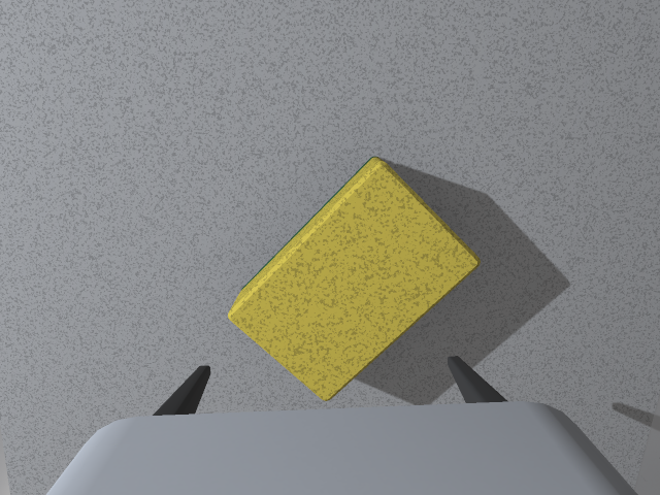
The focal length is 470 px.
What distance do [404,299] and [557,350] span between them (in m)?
0.120

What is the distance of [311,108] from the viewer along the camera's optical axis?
255mm

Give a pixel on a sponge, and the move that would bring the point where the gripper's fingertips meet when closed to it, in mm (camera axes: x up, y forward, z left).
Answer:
(352, 281), offset (23, 80, -11)

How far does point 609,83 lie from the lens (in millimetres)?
250

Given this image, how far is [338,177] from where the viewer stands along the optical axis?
264 mm

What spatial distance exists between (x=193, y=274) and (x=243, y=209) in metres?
0.051

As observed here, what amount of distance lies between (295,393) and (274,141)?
0.157 metres

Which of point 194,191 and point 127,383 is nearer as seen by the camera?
point 194,191

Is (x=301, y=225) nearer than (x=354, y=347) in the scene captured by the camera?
No

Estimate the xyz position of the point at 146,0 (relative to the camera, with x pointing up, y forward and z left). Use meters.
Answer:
(0.127, 0.242, 0.094)

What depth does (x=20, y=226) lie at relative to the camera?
27.3cm

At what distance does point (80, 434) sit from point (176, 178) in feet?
0.606

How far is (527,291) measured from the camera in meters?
0.281

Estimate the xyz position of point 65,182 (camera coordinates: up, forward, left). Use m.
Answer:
(0.037, 0.266, 0.150)

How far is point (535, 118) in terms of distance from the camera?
0.255 metres

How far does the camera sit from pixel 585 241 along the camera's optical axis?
0.894 ft

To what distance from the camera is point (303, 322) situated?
244 millimetres
